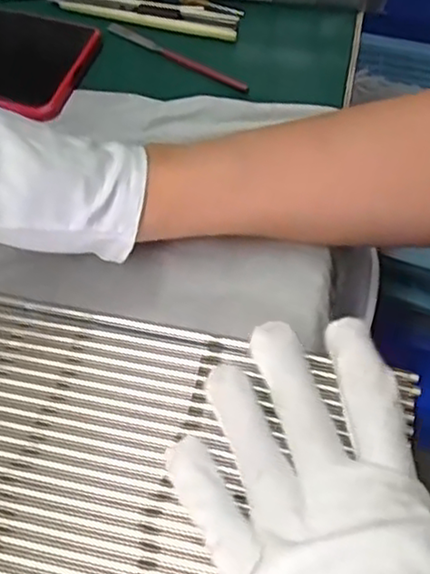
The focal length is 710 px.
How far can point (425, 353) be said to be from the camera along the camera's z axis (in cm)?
78.7

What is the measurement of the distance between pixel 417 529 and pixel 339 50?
0.29 metres

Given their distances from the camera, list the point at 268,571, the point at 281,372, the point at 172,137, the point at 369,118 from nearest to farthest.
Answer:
the point at 268,571 → the point at 281,372 → the point at 369,118 → the point at 172,137

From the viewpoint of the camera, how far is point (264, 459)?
278 millimetres

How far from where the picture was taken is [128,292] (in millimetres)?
343

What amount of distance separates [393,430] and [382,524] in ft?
0.12

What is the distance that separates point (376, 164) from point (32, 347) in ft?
0.59

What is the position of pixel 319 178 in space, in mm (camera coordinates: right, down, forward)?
(49, -50, 323)

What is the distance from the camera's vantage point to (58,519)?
0.30 meters

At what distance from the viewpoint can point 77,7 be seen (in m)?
0.45

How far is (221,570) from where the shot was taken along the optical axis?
0.26m

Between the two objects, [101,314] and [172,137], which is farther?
[172,137]

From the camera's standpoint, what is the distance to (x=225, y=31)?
425 millimetres

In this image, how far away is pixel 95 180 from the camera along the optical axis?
30.1 centimetres

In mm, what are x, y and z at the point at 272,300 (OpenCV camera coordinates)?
(27, 5, 339)

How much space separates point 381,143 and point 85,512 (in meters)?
0.20

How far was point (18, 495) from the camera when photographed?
300mm

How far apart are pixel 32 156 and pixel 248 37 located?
0.692ft

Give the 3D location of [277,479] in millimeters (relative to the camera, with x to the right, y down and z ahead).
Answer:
(23, 70, 273)

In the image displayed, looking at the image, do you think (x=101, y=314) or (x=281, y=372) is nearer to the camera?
(x=281, y=372)

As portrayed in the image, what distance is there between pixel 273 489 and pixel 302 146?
152 mm

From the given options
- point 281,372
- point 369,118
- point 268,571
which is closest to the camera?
point 268,571

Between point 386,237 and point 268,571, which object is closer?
point 268,571
